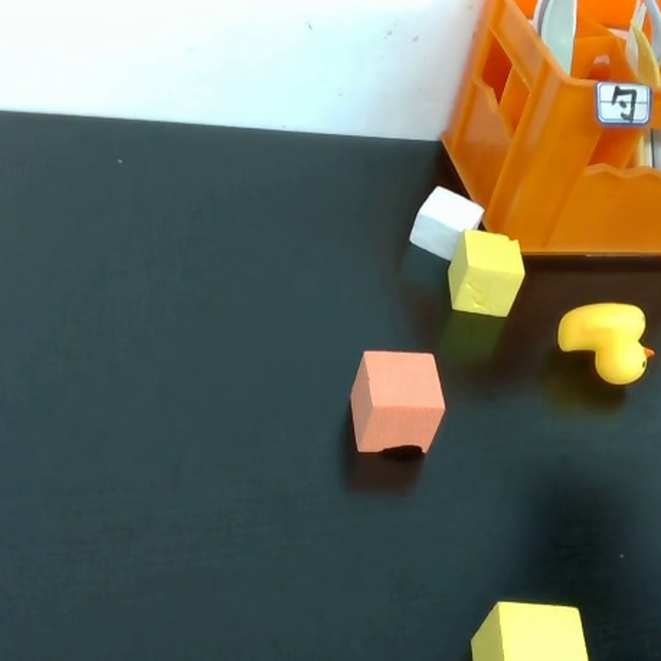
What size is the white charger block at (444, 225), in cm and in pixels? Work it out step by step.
Physical size ≈ 4.2 cm
Edges: (431, 253), (459, 196)
Size in pixels = √((459 − 431)² + (253 − 196)²) = 64 px
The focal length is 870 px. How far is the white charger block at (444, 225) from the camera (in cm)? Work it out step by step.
Depth = focal length × physical size / size in pixels = 870 × 4.2 / 64 = 57.1 cm
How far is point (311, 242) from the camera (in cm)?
53.8
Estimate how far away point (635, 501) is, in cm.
46.3
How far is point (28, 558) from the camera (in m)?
0.35
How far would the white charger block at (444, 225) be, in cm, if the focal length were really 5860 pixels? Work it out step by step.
Depth = focal length × physical size / size in pixels = 5860 × 4.2 / 64 = 384.6 cm
